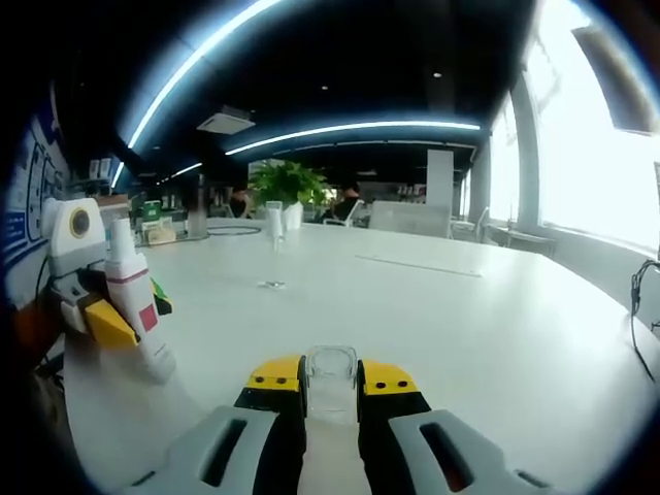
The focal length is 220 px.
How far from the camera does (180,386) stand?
0.337ft

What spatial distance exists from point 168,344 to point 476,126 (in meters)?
4.580

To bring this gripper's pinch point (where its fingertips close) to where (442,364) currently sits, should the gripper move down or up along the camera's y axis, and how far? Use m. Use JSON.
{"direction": "down", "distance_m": 0.036}

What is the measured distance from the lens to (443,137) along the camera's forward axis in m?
4.016

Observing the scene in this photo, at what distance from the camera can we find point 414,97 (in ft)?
8.399

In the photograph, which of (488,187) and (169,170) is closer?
(488,187)

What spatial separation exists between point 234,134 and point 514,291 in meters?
5.159

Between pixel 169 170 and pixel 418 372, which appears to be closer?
pixel 418 372

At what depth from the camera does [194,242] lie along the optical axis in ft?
1.991

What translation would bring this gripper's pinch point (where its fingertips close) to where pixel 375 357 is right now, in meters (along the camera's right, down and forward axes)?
(0.019, 0.030, 0.039)

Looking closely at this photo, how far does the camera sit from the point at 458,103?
2.535 metres

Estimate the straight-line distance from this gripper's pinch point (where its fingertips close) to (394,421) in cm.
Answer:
7.2

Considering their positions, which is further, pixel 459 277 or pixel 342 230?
pixel 342 230

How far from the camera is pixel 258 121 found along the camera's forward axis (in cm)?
343.5

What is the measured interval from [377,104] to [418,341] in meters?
3.778

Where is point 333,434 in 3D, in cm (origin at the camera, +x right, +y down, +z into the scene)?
(-0.3, 10.0, 9.2)

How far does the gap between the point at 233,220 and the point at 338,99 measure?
273.5 centimetres

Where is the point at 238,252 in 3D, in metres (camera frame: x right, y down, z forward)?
(-0.256, -0.007, 0.515)

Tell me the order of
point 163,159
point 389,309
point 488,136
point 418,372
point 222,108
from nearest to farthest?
1. point 418,372
2. point 389,309
3. point 222,108
4. point 488,136
5. point 163,159

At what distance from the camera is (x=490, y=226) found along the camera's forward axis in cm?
193.6

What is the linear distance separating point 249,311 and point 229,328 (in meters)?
0.040

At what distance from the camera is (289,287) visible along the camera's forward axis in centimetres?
31.2

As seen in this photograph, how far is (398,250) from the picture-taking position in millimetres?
635

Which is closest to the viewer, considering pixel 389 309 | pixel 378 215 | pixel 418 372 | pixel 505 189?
pixel 418 372

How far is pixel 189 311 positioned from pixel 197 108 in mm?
4153

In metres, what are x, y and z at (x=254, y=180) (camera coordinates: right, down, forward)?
(-0.371, -0.322, 0.865)

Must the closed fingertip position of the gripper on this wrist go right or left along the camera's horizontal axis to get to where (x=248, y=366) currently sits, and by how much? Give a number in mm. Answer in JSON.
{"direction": "left", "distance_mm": 82}
